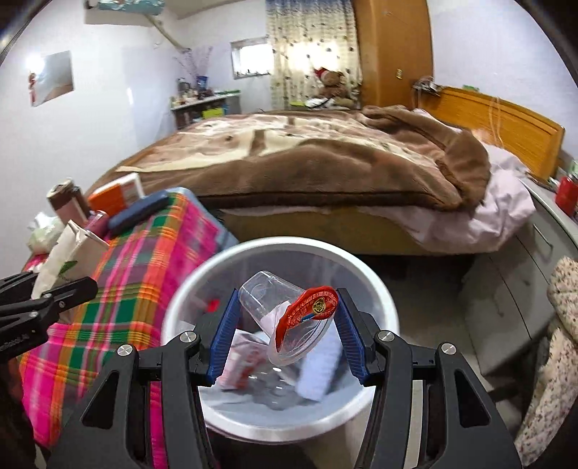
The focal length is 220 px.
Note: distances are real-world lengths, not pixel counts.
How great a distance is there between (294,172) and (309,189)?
0.063m

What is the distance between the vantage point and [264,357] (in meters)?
0.245

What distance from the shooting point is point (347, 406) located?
0.436ft

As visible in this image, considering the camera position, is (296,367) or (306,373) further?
(296,367)

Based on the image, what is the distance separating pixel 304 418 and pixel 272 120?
5.042 ft

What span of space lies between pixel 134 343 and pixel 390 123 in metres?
1.313

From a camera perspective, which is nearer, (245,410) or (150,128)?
(245,410)

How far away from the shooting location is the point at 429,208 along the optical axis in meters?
0.460

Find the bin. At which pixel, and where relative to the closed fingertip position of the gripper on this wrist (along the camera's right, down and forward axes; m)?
[379,288], offset (0.102, 0.015, 0.090)

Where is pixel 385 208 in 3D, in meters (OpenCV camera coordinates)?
(0.264, -0.083, 0.534)

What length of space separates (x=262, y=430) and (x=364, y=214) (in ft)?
1.779

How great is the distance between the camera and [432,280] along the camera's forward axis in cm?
78.2

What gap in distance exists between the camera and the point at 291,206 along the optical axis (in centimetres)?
59.5

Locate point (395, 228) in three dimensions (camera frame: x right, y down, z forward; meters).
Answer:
(0.307, -0.031, 0.558)

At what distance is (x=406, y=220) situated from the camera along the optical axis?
20.36 inches

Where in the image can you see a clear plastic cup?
[289,317]

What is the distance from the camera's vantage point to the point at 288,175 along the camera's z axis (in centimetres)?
57.9

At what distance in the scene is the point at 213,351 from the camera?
2.74 inches
